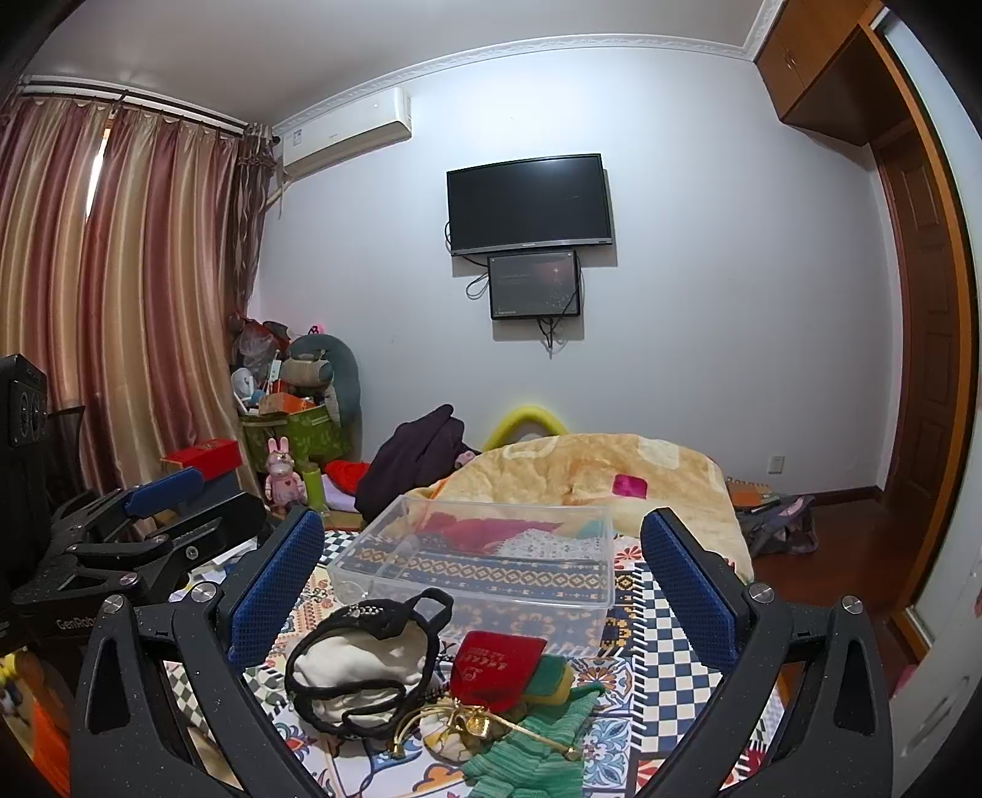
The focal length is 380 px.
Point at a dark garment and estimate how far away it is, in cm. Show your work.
Pixel: (421, 453)
Opposite edges: (356, 489), (463, 426)
Size in the image = sqrt((463 - 356)^2 + (489 - 426)^2) = 124 px
Real size ≈ 38.5 cm
Depth = focal length * real size / size in the image = 380 * 38.5 / 124 = 118.0 cm
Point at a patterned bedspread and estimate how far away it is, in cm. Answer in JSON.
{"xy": [656, 682], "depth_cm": 22.5}
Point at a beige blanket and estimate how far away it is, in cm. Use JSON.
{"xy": [564, 469], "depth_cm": 91.8}
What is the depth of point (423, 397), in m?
1.899
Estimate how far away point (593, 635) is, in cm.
25.9
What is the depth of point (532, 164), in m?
1.446
